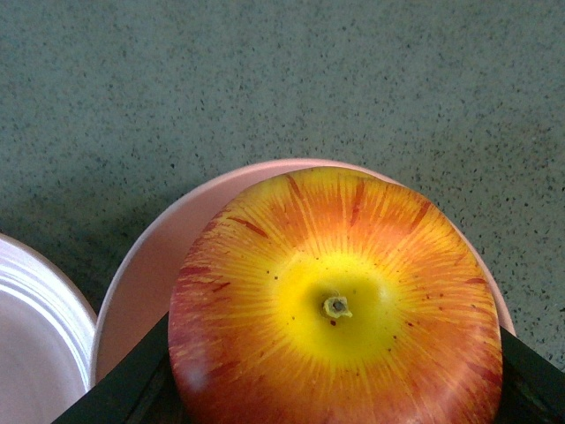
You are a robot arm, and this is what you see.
<question>What is the distance between the camera and the spot at pixel x=50, y=198? (in cm) Just the number.</question>
<answer>18.1</answer>
<question>What's the difference between how far the spot at pixel x=159, y=136 is and how far the apple at x=335, y=305 is from the camera? (in cm) Just the number.</question>
<answer>13.4</answer>
<question>camera to the spot at pixel x=331, y=207 distance pls
(in cm) Just the number.</question>
<answer>7.1</answer>
<question>please estimate depth for the spot at pixel x=416, y=58
(in cm) Just the number.</question>
<answer>23.9</answer>
<question>What's the distance from my viewpoint to the spot at pixel x=508, y=126? (in cm) Just the number.</question>
<answer>22.1</answer>
<question>Let me know whether the spot at pixel x=540, y=76 is farther from the camera than 35cm.</question>
<answer>no</answer>
<question>The spot at pixel x=46, y=175 — depth? (in cm) Just the number.</question>
<answer>18.6</answer>
